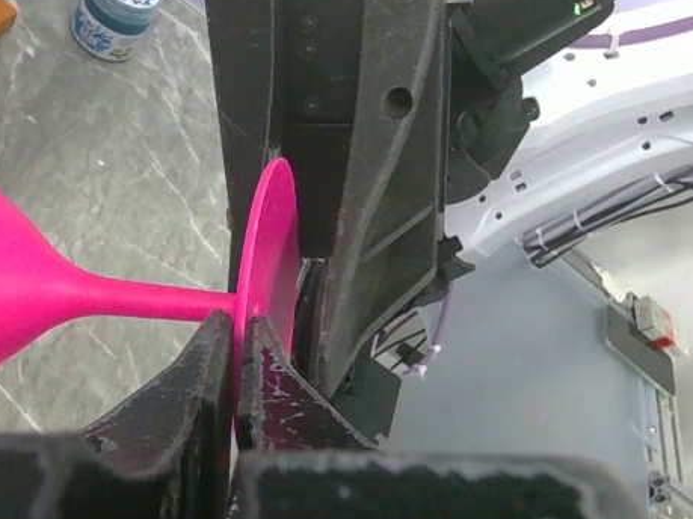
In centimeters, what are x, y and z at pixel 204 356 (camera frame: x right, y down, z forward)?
(-2.5, 1.7, 11.1)

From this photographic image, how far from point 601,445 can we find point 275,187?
75.3 centimetres

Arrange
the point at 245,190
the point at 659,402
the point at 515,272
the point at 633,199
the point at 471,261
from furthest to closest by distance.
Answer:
the point at 659,402
the point at 515,272
the point at 633,199
the point at 471,261
the point at 245,190

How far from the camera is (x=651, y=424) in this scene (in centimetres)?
89.8

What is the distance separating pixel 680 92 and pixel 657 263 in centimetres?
84.1

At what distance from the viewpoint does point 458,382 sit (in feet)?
2.289

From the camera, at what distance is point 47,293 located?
15.7 cm

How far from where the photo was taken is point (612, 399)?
86.9 centimetres

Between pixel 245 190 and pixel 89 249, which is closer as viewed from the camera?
pixel 245 190

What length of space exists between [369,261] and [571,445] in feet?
2.227

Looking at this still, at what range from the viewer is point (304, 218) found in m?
0.209

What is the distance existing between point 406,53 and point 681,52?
0.276 metres

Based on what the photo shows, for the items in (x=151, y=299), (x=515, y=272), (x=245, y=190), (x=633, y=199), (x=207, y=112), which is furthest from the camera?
(x=515, y=272)

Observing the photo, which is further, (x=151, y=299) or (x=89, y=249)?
(x=89, y=249)

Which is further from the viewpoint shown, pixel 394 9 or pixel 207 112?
pixel 207 112

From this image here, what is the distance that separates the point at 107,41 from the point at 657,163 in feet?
1.521

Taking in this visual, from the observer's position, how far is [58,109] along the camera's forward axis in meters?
0.535

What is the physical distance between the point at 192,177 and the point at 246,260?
472 mm

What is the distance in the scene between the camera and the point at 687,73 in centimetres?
38.4

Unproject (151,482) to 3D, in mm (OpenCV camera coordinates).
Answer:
(-13, 15, 42)

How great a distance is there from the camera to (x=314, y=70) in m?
0.201

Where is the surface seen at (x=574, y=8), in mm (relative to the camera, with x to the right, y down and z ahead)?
(84, -93, 250)

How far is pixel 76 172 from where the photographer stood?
20.40 inches
